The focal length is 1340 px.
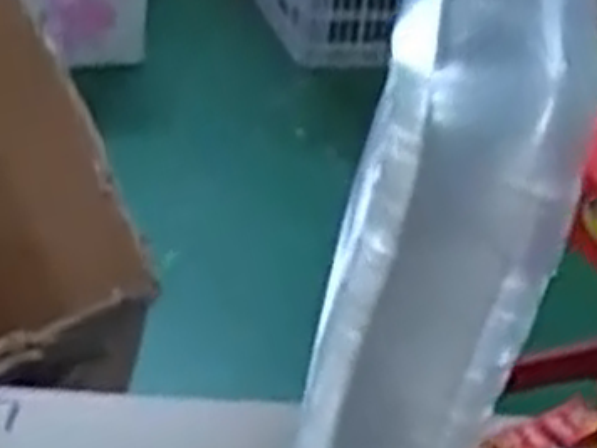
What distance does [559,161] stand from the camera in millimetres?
319

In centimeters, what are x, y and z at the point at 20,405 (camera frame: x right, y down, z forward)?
(-10.4, 6.8, 49.6)

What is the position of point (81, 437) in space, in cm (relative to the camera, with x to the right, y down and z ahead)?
(-7.9, 7.8, 48.4)

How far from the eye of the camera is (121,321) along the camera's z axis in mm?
1033

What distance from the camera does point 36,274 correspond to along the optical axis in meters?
1.331

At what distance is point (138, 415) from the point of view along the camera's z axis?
49.4cm

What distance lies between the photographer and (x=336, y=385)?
360 millimetres

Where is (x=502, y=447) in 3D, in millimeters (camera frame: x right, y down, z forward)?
(76, 83, 498)

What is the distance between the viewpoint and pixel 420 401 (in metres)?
0.367

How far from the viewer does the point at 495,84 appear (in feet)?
1.173

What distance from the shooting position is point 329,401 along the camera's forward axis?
1.187 ft

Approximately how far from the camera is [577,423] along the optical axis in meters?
0.514
